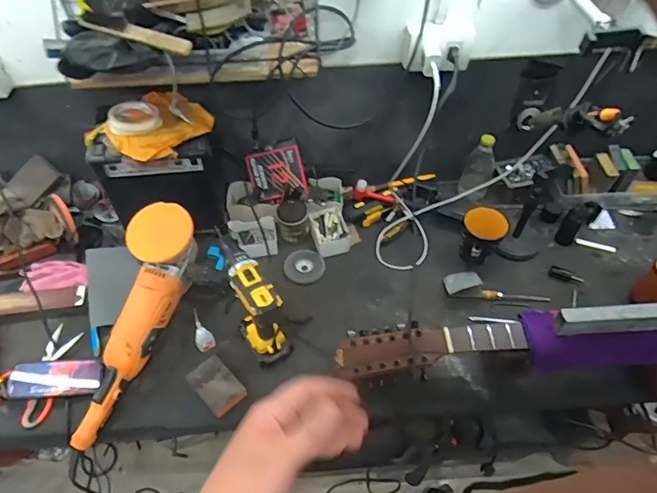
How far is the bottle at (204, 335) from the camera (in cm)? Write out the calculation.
Opposite edges: (193, 309), (216, 345)
Real span across the view ≈ 8.3 cm
Apparent span = √((216 - 193)² + (345 - 309)²) = 43 px
Focal length ≈ 460 px
Distance = focal length · real span / apparent span = 460 · 8.3 / 43 = 88.8 cm
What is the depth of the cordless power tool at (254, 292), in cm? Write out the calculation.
Opposite edges: (232, 238), (262, 364)
Real span across the view ≈ 24.5 cm
Apparent span = √((262 - 232)² + (364 - 238)²) = 130 px
Distance = focal length · real span / apparent span = 460 · 24.5 / 130 = 86.7 cm
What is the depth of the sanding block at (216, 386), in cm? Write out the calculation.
Opposite edges: (199, 364), (234, 406)
Real span across the view ≈ 10.3 cm
Apparent span = √((234 - 199)² + (406 - 364)²) = 55 px
Distance = focal length · real span / apparent span = 460 · 10.3 / 55 = 86.1 cm
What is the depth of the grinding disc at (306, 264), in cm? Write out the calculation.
Opposite edges: (283, 267), (325, 267)
Real span across the view ≈ 9.5 cm
Apparent span = 325 - 283 = 42 px
Distance = focal length · real span / apparent span = 460 · 9.5 / 42 = 104.0 cm
